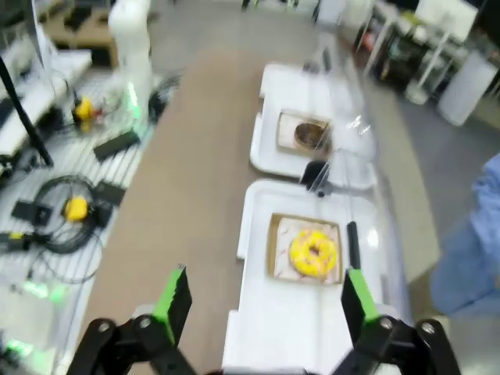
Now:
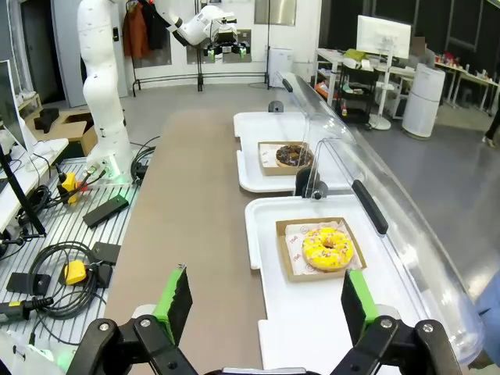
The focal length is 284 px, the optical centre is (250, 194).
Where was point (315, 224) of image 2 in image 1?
[309, 223]
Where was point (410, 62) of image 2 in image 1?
[465, 44]
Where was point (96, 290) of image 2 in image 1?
[94, 228]
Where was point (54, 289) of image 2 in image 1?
[55, 222]
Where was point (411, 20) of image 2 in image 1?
[478, 5]
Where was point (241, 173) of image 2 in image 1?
[254, 144]
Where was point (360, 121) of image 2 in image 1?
[397, 88]
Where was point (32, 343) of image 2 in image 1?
[29, 278]
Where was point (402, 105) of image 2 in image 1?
[444, 84]
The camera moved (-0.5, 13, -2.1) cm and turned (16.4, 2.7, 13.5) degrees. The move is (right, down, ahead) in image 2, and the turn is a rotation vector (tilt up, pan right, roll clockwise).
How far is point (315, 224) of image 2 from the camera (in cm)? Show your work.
Match in image 1: (309, 223)
Lens distortion: small
With the camera's turn undone = (309, 223) rotated by (-16.4, -2.7, -13.5) degrees = (314, 294)
Shift in y = 294 - 224 = 70 px
Pixels from centre = 294 - 194 = 100 px
Depth = (focal length * move down - pixels from centre * move ahead) / shift = (284 * 13 - 100 * (-2.1)) / 70 = (3692 - (-210)) / 70 = 3902 / 70 = 55.7 cm
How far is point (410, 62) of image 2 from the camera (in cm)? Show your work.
Match in image 1: (465, 44)
Lens distortion: too large to triangulate
Depth by eye ≈ 298.6 cm
